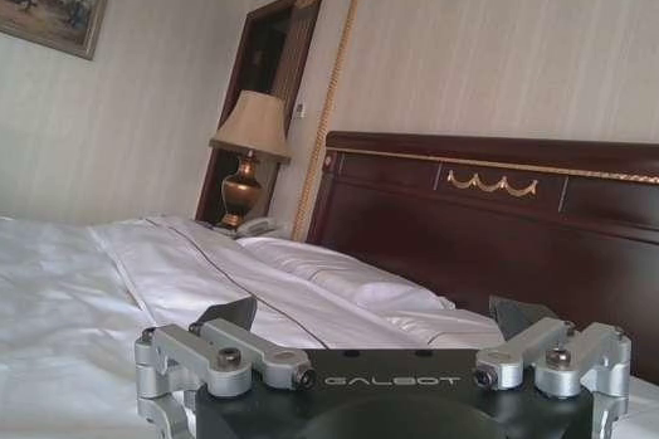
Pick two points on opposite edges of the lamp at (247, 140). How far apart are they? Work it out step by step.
Actual size ≈ 59.3 cm
Edges: (243, 91), (254, 203)
Size in pixels = √((254 - 243)² + (203 - 91)²) = 113 px
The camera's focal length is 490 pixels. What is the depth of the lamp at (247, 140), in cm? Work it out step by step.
Distance = focal length · actual size / size in pixels = 490 · 59.3 / 113 = 257.1 cm
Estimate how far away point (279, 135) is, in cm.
258.0
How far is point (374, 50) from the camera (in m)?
2.293
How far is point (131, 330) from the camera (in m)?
0.779
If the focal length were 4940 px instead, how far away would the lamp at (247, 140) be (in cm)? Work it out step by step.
Distance = focal length · actual size / size in pixels = 4940 · 59.3 / 113 = 2592.4 cm
